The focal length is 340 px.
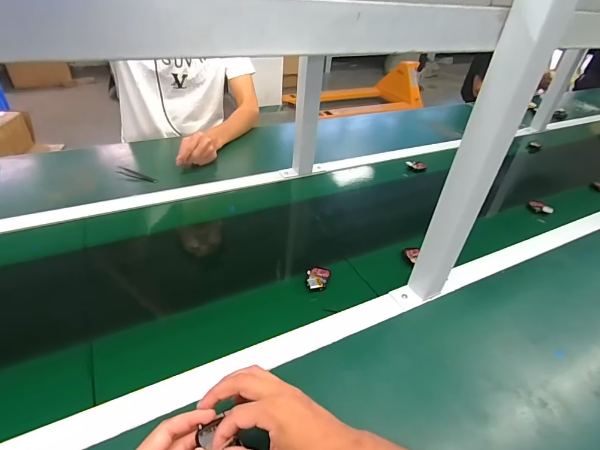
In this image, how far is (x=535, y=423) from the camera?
0.402m

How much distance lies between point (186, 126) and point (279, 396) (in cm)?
89.8

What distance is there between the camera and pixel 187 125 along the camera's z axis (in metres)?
1.026

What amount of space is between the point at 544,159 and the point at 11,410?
1.561m

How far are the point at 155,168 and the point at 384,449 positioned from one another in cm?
94.7

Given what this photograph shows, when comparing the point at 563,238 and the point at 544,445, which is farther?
the point at 563,238

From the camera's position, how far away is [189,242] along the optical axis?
128.4 centimetres

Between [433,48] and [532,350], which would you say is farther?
[532,350]

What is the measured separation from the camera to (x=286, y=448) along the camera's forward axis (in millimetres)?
297

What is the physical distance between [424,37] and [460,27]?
4.2 cm

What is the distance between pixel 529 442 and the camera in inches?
15.22

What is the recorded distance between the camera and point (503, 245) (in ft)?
2.699

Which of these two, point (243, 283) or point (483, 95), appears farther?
point (243, 283)

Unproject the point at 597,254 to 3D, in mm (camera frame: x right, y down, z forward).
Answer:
(581, 57, 666)

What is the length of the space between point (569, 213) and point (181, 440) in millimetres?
1032

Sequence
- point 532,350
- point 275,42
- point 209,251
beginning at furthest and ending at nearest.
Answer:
1. point 209,251
2. point 532,350
3. point 275,42

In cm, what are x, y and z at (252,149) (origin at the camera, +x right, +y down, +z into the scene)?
(-15.2, -24.1, 110.1)

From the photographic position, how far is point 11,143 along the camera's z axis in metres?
1.912

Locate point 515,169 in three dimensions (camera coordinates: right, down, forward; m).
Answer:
(0.809, -0.210, 1.281)

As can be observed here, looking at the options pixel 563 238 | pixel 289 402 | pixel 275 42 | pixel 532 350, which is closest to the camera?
pixel 275 42

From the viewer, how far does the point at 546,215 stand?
2.535ft

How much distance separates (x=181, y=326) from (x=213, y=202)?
72.6 cm

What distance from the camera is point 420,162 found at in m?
0.906
